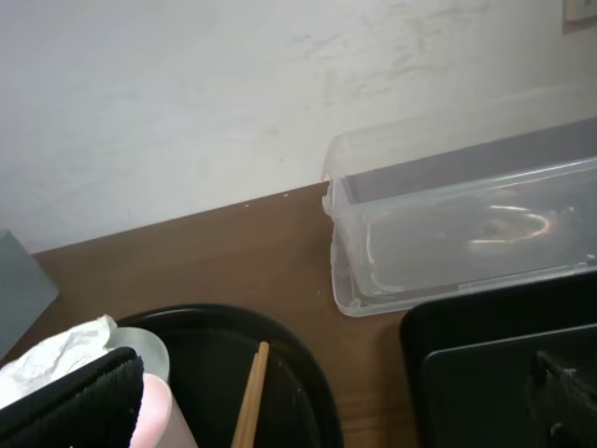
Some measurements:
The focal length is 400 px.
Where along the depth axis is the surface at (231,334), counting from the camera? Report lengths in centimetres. The depth is 37.4 cm.
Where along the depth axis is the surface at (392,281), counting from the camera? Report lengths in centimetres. The depth is 35.0 cm.
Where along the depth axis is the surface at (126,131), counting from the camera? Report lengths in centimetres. The depth is 60.4 cm.
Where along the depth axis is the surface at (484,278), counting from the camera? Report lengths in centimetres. The depth is 33.1 cm.
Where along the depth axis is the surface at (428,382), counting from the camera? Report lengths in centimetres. The depth is 26.9 cm.
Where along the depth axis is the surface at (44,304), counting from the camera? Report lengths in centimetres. The depth is 55.2 cm.
